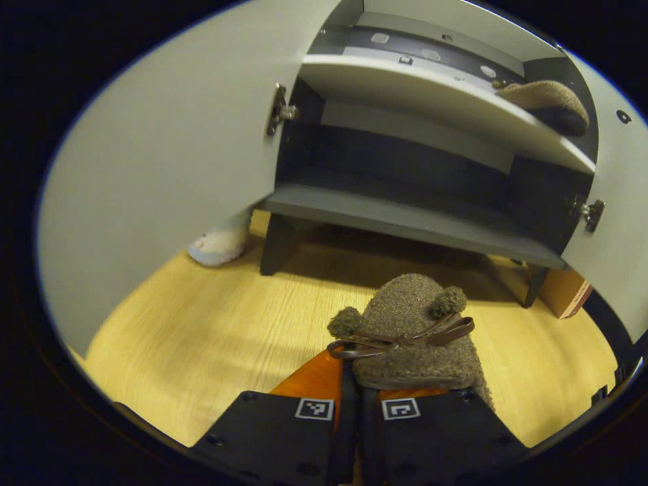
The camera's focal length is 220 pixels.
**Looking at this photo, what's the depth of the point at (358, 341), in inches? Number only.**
4.0

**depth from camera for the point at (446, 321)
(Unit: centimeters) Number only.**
9.3

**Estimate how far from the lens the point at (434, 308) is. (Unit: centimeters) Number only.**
10.2

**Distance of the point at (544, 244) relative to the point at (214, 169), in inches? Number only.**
20.8

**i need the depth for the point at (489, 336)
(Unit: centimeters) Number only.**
22.0

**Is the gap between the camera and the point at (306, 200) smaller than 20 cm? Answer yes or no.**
no

